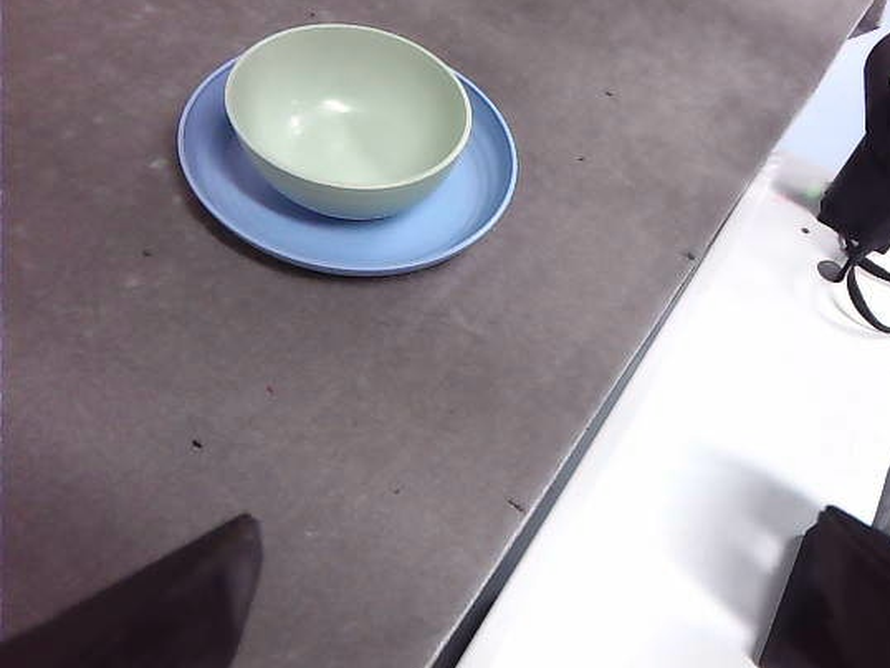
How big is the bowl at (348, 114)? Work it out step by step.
True size ≈ 13.6 cm
Edges: (241, 56), (444, 175)
Apparent size = √((444 - 241)² + (175 - 56)²) = 235 px
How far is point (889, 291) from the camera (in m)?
0.529
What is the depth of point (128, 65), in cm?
49.2
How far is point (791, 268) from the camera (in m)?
0.521
